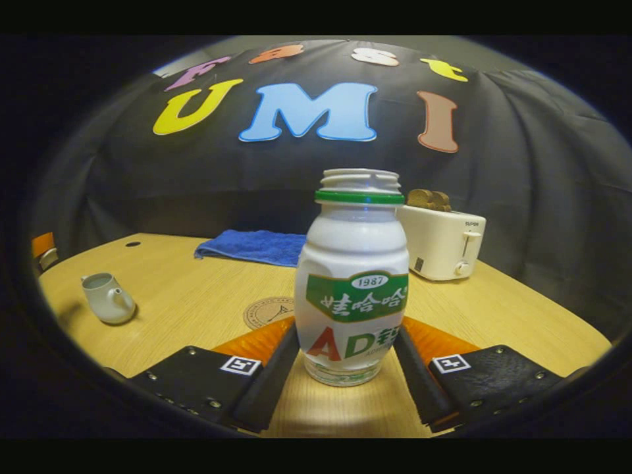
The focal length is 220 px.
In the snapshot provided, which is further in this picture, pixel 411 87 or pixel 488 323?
pixel 411 87

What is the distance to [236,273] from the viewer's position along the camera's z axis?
345 mm

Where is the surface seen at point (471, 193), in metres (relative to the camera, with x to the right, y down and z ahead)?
(0.493, -0.165, 0.531)

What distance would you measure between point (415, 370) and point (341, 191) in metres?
0.102

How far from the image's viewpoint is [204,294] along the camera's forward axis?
263 millimetres

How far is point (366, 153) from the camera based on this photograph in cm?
50.5

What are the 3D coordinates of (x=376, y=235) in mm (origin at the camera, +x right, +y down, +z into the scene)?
(26, -1, 88)

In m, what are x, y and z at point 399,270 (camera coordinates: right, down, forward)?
(0.038, 0.018, 0.090)

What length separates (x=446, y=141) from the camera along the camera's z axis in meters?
0.485

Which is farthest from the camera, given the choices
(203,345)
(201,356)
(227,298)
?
(227,298)

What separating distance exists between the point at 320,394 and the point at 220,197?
572mm

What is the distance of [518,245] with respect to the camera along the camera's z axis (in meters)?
0.538

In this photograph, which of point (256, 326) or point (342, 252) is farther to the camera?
point (256, 326)

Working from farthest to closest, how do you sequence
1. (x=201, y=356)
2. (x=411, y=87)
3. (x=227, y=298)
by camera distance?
(x=411, y=87) > (x=227, y=298) > (x=201, y=356)

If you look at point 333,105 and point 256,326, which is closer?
point 256,326

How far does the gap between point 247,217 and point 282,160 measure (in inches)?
7.84

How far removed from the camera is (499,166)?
48.2cm

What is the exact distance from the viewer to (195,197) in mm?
546

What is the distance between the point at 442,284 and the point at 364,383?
12.03 inches

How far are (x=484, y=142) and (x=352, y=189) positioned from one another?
74.2cm

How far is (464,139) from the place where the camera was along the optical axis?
477mm

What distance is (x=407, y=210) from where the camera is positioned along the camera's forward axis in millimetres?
452

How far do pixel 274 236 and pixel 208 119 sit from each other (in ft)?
1.497
